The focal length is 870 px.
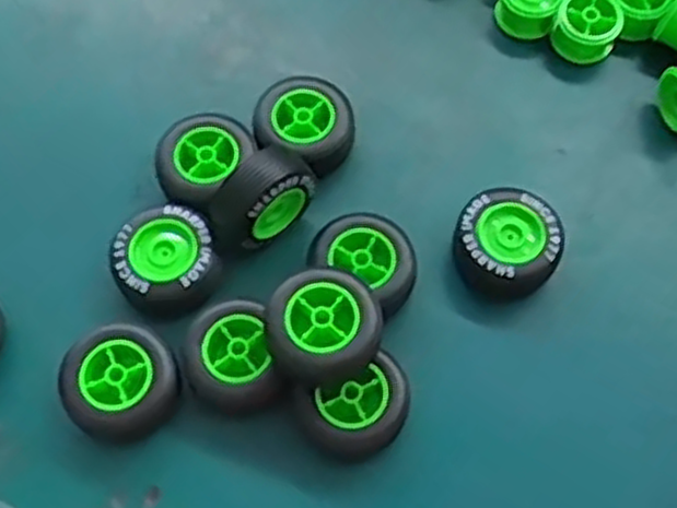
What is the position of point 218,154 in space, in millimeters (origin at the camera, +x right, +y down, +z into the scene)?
(-58, -48, 420)

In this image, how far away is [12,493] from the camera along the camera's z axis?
37.9cm

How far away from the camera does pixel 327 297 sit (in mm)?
368

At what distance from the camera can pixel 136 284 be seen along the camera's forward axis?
15.50 inches

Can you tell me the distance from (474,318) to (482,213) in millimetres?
49

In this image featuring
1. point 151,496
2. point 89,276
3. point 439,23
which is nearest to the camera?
point 151,496

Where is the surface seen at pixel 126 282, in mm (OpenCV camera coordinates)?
(-95, 13, 395)

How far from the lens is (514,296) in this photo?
1.321ft

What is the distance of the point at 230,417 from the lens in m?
0.385

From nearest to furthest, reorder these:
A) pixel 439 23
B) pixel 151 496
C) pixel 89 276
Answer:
1. pixel 151 496
2. pixel 89 276
3. pixel 439 23

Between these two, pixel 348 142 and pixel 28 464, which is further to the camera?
pixel 348 142

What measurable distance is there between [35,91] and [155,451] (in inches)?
7.93

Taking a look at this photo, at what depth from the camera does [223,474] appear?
0.382 m

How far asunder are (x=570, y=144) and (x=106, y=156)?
0.235m

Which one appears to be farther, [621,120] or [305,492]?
[621,120]

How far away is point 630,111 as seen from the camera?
447mm

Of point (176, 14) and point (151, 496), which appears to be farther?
point (176, 14)

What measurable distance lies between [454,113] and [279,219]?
0.111 m

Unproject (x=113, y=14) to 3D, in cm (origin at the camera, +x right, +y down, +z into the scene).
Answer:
(-12.2, -13.0, 47.5)

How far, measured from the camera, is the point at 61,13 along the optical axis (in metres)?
0.476

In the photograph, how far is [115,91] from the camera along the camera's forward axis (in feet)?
1.504

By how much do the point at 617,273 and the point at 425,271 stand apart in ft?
0.302

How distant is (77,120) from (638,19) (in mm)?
293
